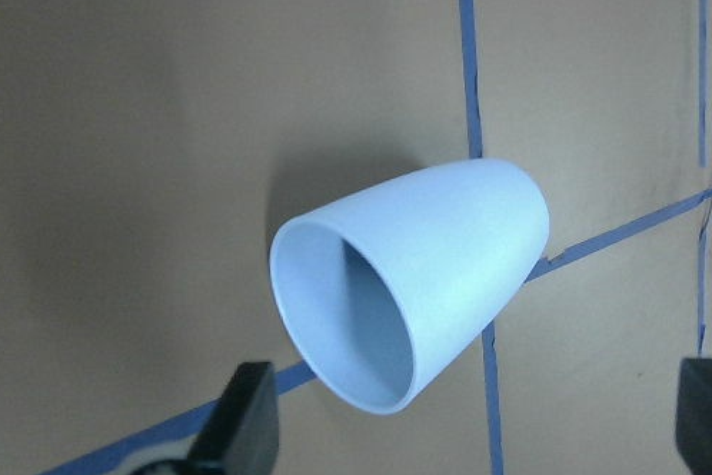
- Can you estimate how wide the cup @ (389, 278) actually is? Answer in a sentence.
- That'd be about 7.3 centimetres.
